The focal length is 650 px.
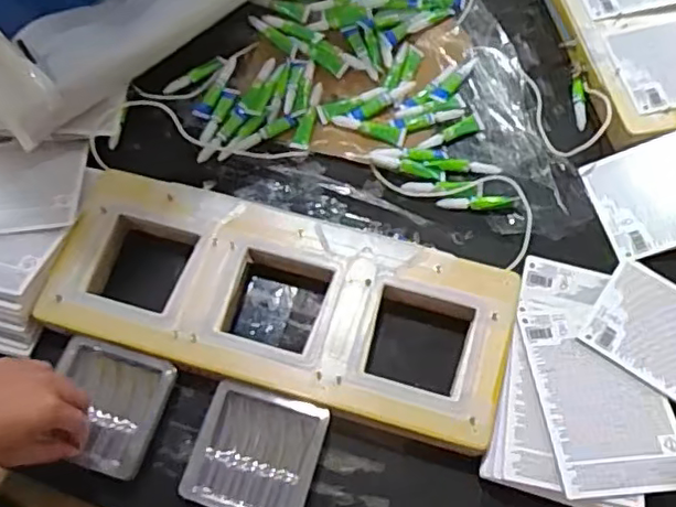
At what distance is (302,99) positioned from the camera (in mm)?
725

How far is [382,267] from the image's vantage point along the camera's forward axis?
24.12 inches

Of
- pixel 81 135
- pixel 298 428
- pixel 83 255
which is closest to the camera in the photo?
pixel 298 428

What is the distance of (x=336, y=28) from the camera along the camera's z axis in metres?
0.764

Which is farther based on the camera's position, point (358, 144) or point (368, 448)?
point (358, 144)

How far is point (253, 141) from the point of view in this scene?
0.710 meters

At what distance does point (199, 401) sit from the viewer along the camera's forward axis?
0.600 metres

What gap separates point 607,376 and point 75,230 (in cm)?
51.1

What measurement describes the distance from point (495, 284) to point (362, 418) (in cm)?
17.3

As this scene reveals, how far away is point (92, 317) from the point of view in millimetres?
598

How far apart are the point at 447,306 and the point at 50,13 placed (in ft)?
1.638

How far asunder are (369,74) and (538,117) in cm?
19.4

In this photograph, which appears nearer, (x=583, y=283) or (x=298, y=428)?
(x=298, y=428)

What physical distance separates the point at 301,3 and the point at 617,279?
1.563 feet

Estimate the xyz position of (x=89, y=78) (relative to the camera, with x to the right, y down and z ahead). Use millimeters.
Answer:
(-261, -184, 690)

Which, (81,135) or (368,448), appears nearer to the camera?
(368,448)

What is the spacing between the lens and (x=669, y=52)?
0.710 meters

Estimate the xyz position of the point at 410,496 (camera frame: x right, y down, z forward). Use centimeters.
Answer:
(6.3, 21.0, 56.4)

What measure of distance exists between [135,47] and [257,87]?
0.137 m

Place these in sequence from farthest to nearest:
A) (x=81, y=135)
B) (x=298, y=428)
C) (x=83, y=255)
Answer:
(x=81, y=135) > (x=83, y=255) > (x=298, y=428)

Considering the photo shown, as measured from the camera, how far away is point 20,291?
58.8 cm

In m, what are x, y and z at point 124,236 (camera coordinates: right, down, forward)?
(-0.215, -0.017, 0.658)

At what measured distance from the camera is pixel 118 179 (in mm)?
664
